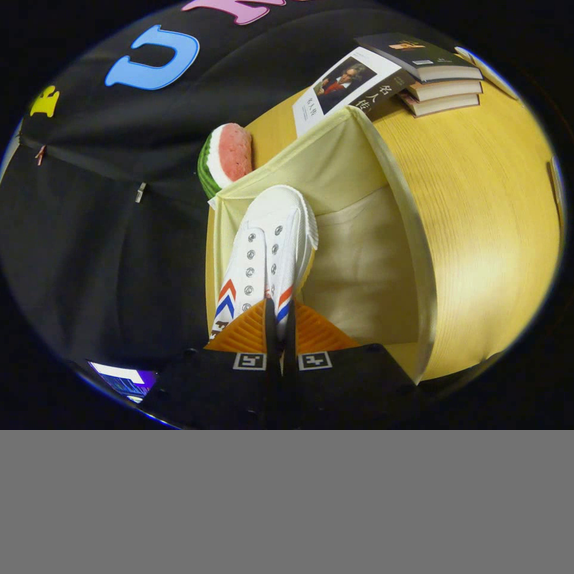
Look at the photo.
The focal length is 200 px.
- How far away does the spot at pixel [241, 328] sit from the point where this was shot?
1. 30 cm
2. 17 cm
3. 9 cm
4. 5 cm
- 3
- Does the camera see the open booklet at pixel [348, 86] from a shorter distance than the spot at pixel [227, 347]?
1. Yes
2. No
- 2
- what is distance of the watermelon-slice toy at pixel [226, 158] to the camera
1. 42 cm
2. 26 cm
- 1
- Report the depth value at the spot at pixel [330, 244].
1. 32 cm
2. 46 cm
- 1
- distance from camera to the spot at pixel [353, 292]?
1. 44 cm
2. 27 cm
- 2
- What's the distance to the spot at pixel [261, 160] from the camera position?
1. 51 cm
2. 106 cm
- 1
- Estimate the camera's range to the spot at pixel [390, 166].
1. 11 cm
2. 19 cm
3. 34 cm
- 1
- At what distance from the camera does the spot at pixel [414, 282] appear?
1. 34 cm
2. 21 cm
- 2
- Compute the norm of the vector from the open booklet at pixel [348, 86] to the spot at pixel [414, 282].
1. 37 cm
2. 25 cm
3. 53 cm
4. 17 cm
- 1
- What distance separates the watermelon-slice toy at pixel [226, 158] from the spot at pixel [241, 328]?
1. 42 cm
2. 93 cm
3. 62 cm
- 1
